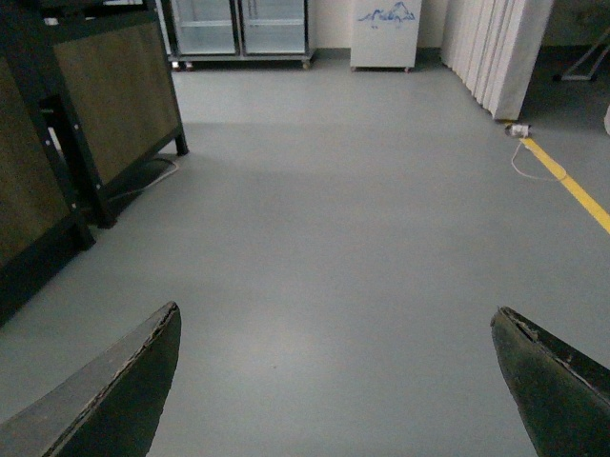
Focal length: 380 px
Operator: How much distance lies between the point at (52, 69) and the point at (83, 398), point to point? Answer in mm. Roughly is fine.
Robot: 1273 mm
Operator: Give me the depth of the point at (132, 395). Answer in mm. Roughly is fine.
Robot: 76 mm
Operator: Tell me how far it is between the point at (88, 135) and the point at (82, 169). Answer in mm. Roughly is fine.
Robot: 108 mm
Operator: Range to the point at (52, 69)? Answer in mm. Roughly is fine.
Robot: 1040 mm
